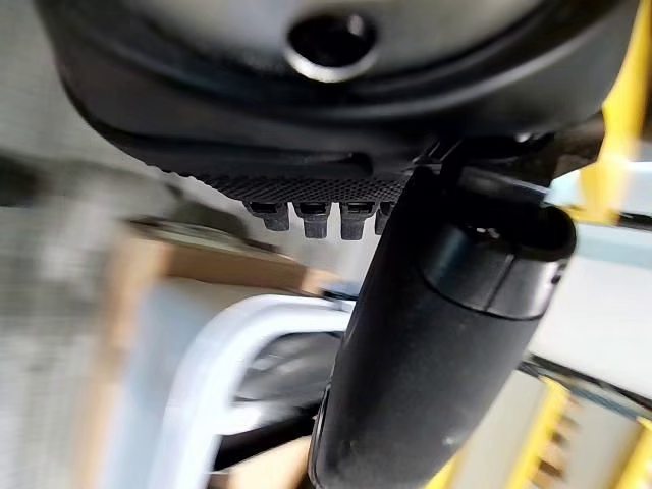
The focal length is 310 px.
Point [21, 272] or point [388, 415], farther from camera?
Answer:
point [21, 272]
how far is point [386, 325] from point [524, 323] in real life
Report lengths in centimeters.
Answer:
2.7 cm
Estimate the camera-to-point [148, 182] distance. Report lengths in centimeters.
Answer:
56.5 cm
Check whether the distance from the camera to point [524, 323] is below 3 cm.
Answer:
no
